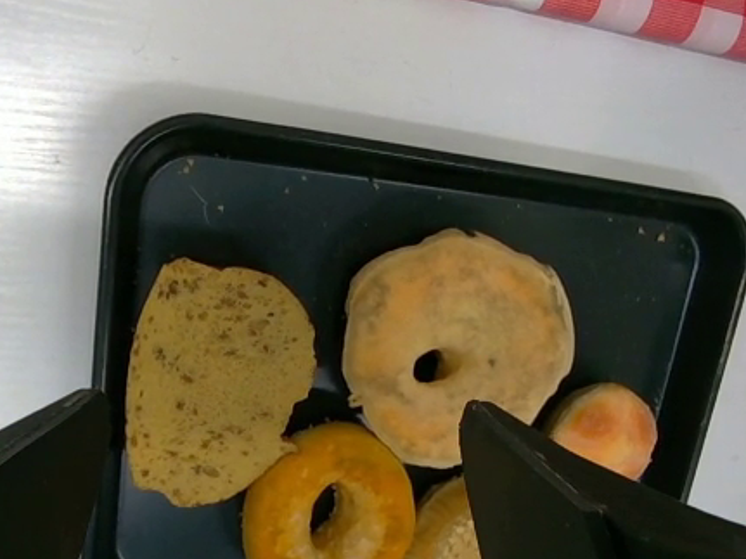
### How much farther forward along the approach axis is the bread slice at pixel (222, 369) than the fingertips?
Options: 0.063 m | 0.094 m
0.094 m

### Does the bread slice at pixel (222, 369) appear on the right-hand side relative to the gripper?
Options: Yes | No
No

